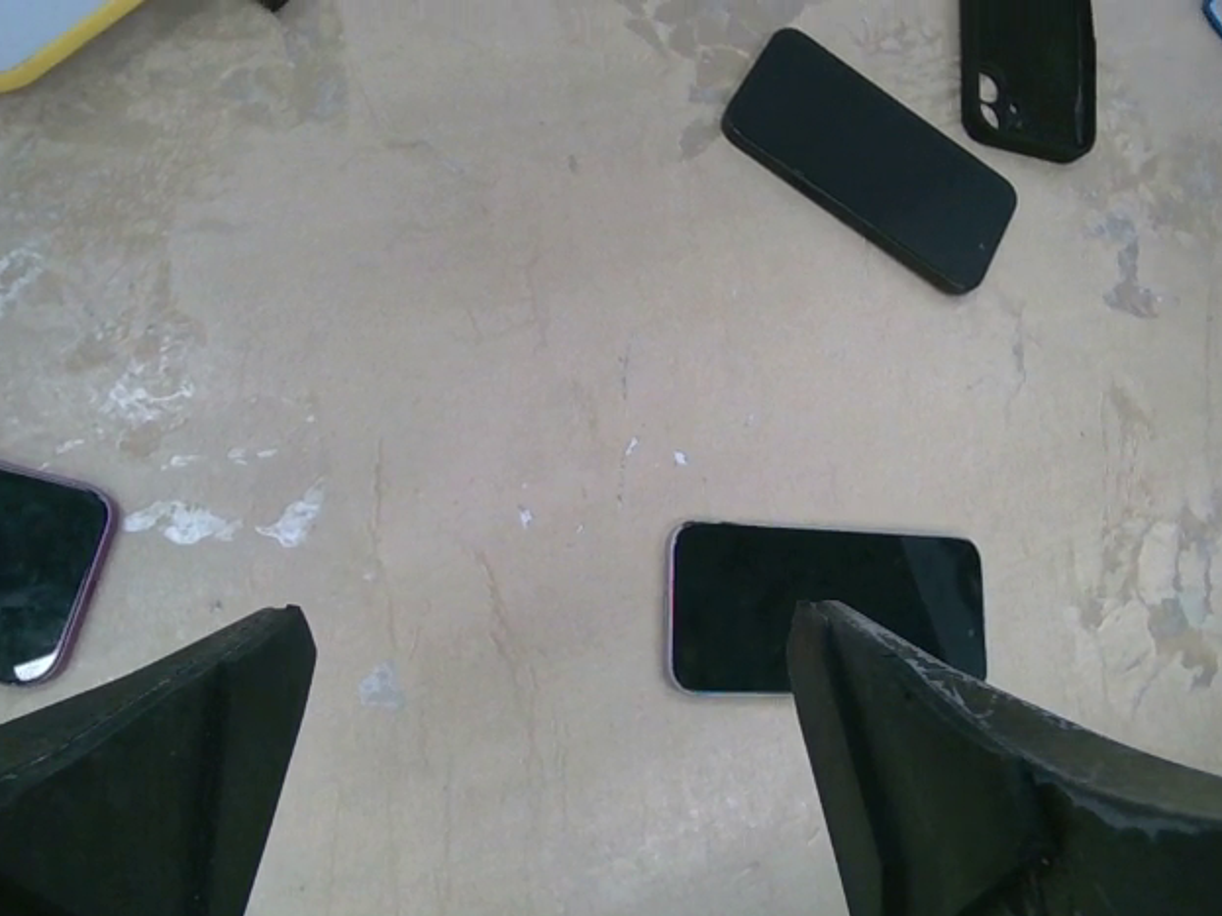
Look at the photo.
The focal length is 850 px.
Whats the length of the black phone near <813, 118>
Use m. 0.146
Distance, the black phone near <813, 118> to the black case near <1026, 38>? Use m. 0.148
